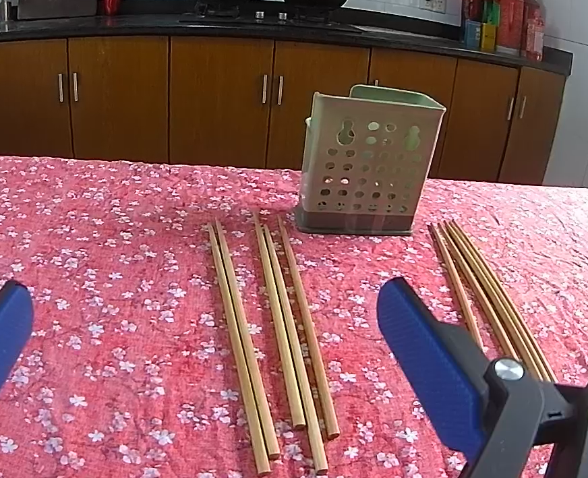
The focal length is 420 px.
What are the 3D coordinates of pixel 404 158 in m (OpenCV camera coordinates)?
(0.113, -0.077, 0.403)

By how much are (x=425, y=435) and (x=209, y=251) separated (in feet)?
0.817

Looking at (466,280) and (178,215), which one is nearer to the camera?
(466,280)

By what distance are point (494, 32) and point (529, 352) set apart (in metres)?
2.085

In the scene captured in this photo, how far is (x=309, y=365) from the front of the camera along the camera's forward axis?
0.282 meters

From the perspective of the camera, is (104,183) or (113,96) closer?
(104,183)

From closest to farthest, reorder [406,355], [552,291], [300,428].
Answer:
1. [406,355]
2. [300,428]
3. [552,291]

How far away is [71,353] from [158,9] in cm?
190.0

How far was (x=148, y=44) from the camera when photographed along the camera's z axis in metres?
1.272

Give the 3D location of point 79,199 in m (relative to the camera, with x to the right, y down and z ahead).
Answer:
(-0.240, -0.039, 0.420)

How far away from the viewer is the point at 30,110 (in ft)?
4.230

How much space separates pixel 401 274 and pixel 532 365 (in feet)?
0.511

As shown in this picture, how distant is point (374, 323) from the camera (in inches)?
12.79

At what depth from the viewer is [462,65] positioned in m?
1.564

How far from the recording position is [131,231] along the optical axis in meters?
0.387

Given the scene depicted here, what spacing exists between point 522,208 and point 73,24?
156.2 centimetres

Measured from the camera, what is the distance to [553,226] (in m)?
0.519

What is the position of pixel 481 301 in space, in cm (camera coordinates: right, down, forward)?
(17.5, 6.3, 35.6)

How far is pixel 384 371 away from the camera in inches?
11.14

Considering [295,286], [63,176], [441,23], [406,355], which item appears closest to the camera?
[406,355]

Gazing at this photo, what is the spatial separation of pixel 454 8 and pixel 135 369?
2405mm

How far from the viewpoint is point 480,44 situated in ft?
6.154

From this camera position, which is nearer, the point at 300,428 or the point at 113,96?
the point at 300,428
